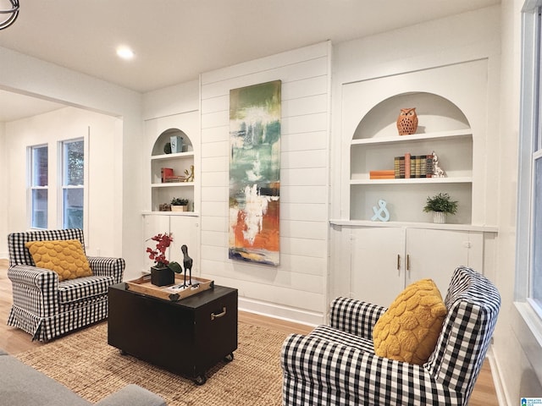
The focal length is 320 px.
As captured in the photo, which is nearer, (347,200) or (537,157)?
(537,157)

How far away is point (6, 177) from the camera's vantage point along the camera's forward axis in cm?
652

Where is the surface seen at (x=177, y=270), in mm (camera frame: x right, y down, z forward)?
(-697, 501, 2365)

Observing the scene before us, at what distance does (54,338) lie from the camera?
2.71 metres

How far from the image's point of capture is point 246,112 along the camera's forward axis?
11.3 feet

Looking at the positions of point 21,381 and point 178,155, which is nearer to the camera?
point 21,381

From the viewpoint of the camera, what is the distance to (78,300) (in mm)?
2830

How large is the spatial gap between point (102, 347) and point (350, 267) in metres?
2.24

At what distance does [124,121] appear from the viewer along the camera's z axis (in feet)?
14.2

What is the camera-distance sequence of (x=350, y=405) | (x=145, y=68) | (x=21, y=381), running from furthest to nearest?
(x=145, y=68), (x=350, y=405), (x=21, y=381)

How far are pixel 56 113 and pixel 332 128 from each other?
16.5ft

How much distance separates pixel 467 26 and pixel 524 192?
172 cm

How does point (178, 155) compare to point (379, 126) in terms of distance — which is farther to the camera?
point (178, 155)

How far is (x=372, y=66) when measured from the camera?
2912mm

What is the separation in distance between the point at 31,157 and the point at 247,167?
516 centimetres

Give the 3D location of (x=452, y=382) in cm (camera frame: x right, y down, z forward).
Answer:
(65, 65, 114)

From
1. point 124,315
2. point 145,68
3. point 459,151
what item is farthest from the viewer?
point 145,68

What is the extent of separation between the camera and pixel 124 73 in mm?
3838

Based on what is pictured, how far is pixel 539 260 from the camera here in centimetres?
145

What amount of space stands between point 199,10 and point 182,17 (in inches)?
7.4

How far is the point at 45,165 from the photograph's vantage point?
5.98 metres

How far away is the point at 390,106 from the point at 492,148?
951mm

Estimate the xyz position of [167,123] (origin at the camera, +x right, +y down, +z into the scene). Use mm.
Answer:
(-1410, -1076, 4316)
